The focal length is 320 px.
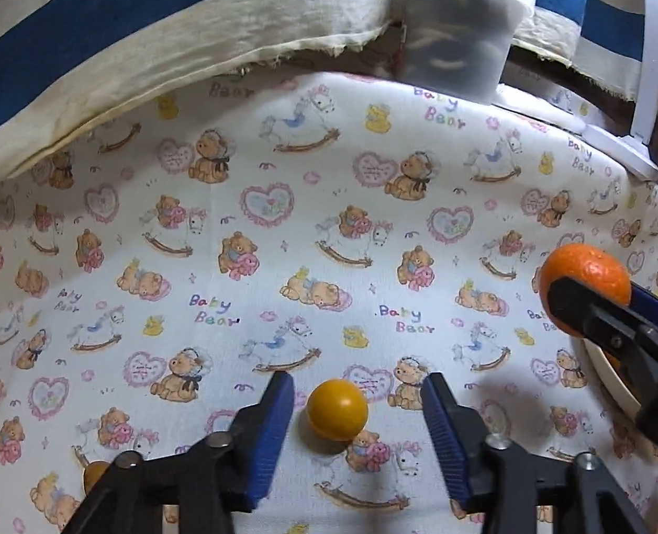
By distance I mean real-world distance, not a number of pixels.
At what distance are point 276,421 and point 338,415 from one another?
46 mm

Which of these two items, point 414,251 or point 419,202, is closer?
point 419,202

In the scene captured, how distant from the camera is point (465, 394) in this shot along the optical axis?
166mm

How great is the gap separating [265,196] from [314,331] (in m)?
0.095

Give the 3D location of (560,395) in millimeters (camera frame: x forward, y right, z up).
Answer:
(163, 156, -85)

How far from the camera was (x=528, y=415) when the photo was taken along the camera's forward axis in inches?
5.98

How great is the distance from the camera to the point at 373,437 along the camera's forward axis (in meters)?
0.142

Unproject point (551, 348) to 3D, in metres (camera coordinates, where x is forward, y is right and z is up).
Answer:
(0.200, 0.172, -0.060)

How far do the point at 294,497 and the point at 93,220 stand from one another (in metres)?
0.236

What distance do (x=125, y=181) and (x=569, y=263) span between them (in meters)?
0.267

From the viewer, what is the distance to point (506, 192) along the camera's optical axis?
20.9cm

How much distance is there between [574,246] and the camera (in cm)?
11.4

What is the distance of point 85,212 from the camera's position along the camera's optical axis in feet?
0.647

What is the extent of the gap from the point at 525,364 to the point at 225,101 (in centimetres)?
26.2

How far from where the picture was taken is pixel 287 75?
167mm

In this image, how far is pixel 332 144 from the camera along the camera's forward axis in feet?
0.617

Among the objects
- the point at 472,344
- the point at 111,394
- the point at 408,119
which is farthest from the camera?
the point at 472,344

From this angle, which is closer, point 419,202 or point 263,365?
point 263,365

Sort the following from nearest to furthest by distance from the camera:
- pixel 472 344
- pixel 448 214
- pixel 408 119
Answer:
1. pixel 408 119
2. pixel 472 344
3. pixel 448 214

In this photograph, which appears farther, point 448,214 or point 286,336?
point 448,214

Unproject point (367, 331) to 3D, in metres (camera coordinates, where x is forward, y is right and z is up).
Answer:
(0.202, 0.024, -0.042)

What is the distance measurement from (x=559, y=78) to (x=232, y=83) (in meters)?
0.345

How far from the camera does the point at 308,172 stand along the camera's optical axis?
0.201 m
